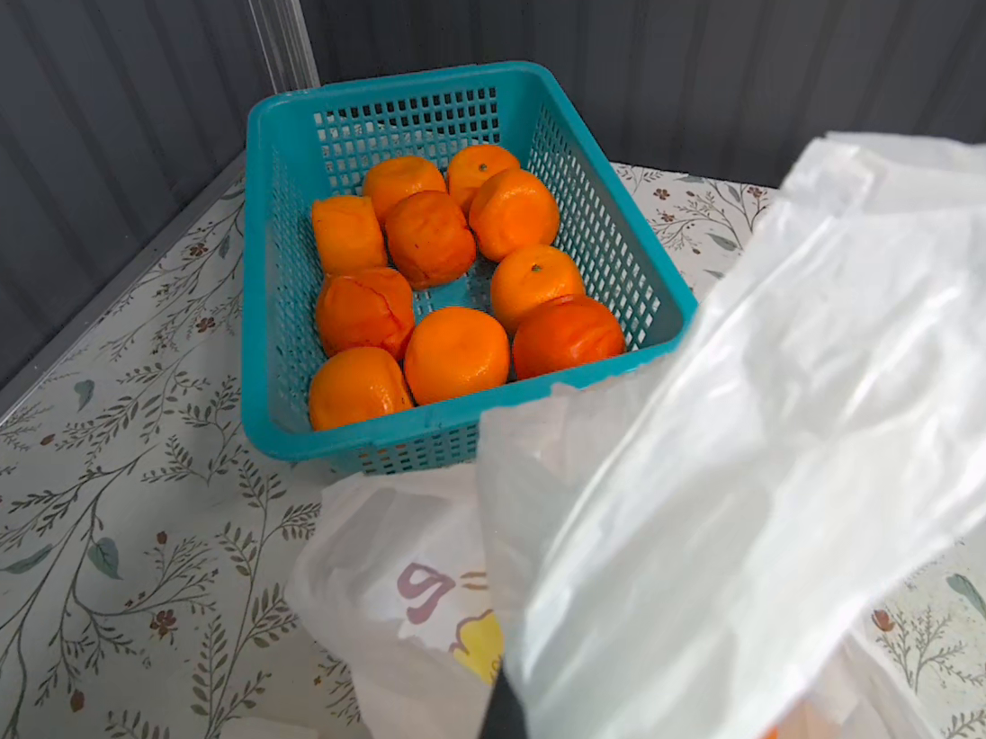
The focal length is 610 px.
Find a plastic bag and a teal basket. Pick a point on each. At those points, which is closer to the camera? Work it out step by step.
Plastic bag: at (955, 300), depth ≈ 6.4 cm
Teal basket: at (326, 131), depth ≈ 53.9 cm
Depths: 6.4 < 53.9
Closer to the camera: plastic bag
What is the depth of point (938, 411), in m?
0.061
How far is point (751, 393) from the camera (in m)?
0.069
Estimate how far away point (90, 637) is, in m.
0.337
